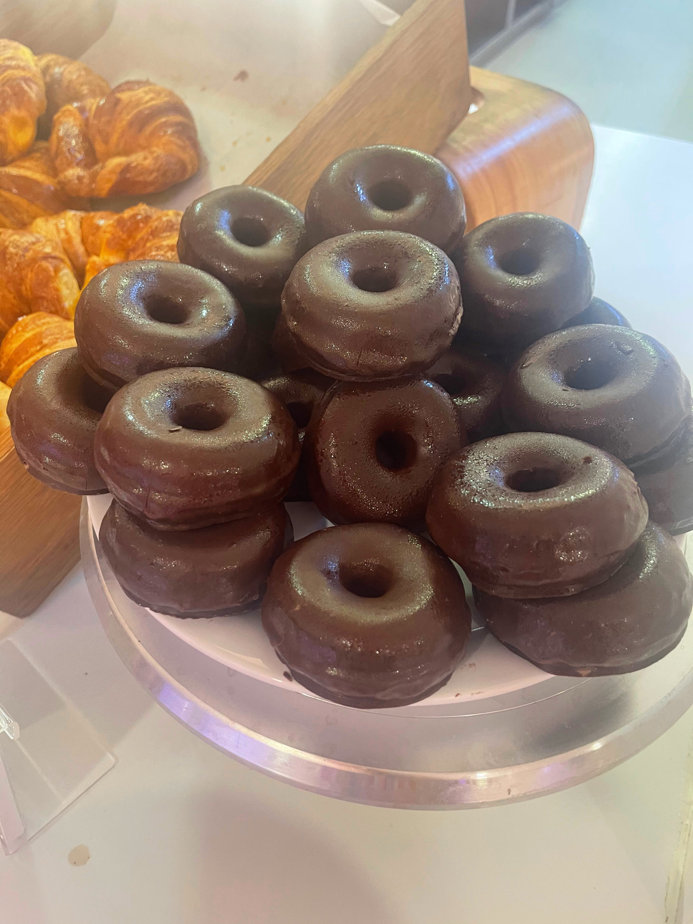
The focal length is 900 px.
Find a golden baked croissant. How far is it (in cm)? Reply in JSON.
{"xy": [125, 141], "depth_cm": 69.1}
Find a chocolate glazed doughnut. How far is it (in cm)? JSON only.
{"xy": [535, 515], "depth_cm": 34.1}
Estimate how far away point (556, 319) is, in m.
0.431
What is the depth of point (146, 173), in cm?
67.2
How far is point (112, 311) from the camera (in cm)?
40.0
